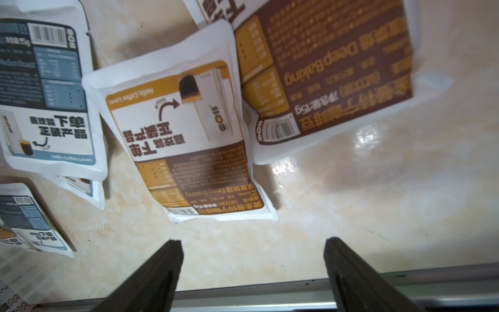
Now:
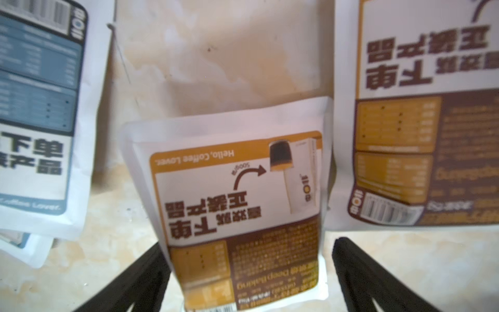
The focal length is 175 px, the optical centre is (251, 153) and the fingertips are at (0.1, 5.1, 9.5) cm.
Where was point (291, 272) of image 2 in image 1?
[227, 191]
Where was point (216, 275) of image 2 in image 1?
[166, 184]
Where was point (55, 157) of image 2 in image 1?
[81, 127]
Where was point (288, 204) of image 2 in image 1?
[204, 132]
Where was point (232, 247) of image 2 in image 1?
[171, 165]
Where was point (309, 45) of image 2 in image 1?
out of view
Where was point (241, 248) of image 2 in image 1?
[177, 166]
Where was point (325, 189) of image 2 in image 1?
[242, 120]
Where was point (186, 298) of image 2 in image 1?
[155, 198]
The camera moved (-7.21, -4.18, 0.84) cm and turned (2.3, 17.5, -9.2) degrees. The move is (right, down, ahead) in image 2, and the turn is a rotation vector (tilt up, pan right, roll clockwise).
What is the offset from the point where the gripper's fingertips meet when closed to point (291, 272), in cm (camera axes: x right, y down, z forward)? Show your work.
Same point in image 1: (227, 191)
Lens distortion: small
Without the rotation = (227, 191) rotated by (-2.3, -17.5, 9.2) degrees = (161, 193)
Parallax in x = 161 - 291 = -130 px
Pixels from centre = 161 - 251 = -90 px
Depth = (focal length * move right - pixels from centre * move ahead) / parallax = (175 * (-7.21) - (-90) * 0.84) / (-130) = (-1261.75 - (-75.6)) / (-130) = -1186.15 / (-130) = 9.1 cm
Right of the camera ≈ 2.1 cm
Down from the camera ≈ 5.8 cm
From the fingertips = (right, down, depth) - fingertips = (2.1, 5.8, 9.1) - (0.1, 5.1, 9.5) = (2.0, 0.7, -0.4) cm
Between the fingers? maybe
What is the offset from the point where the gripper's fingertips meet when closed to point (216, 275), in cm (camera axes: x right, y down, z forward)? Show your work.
Same point in image 1: (166, 184)
Lens distortion: small
Without the rotation = (166, 184) rotated by (-2.3, -17.5, 9.2) degrees = (79, 177)
Parallax in x = 79 - 216 = -137 px
Pixels from centre = 79 - 251 = -172 px
Depth = (focal length * move right - pixels from centre * move ahead) / parallax = (175 * (-7.21) - (-172) * 0.84) / (-137) = (-1261.75 - (-144.48)) / (-137) = -1117.27 / (-137) = 8.2 cm
Right of the camera ≈ -1.6 cm
Down from the camera ≈ 5.3 cm
From the fingertips = (right, down, depth) - fingertips = (-1.6, 5.3, 8.2) - (0.1, 5.1, 9.5) = (-1.7, 0.2, -1.3) cm
Between the fingers? yes
